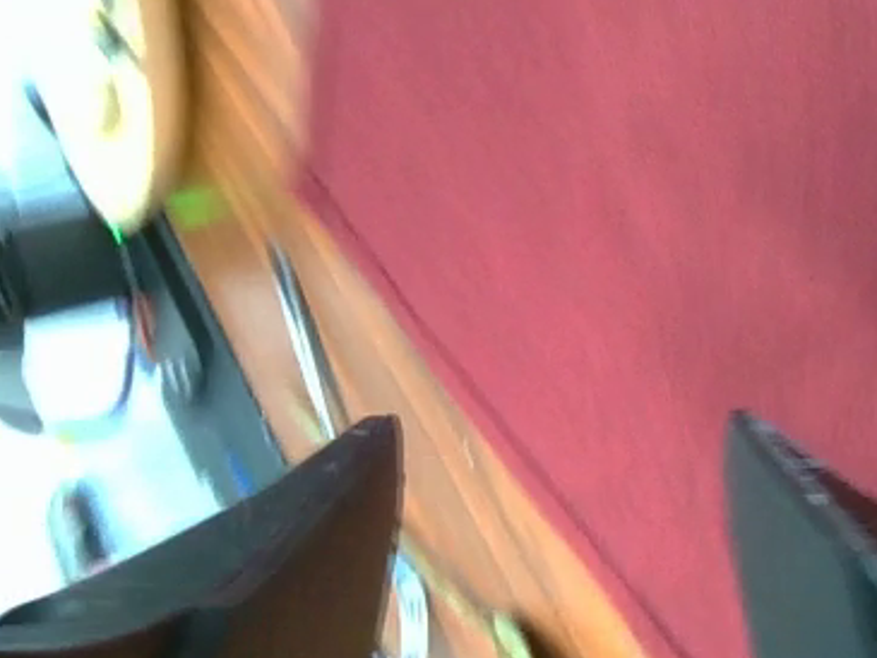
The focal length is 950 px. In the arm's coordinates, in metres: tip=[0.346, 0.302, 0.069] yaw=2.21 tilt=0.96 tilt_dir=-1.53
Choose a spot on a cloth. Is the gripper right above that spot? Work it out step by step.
Cloth: at (842, 82)
Where the gripper would land: (800, 333)
Error right in the picture ~ 0.004 m
Error up in the picture ~ 0.048 m
Picture right, in the arm's axes = (cos(yaw), sin(yaw)) = (cos(2.21), sin(2.21)) = (-0.597, 0.803)
Picture up, in the arm's axes = (-sin(yaw), cos(yaw)) = (-0.803, -0.597)
Move = error right * picture right + error up * picture up = 0.004 * (-0.597, 0.803) + 0.048 * (-0.803, -0.597) = (-0.041, -0.025) m
Target = tip + move = (0.346, 0.302) + (-0.041, -0.025) = (0.305, 0.277) m
Distance to move = sqrt((-0.041)**2 + (-0.025)**2) = 0.048 m
Lined up (within 0.02 m)? 0.048 >= 0.02, so no
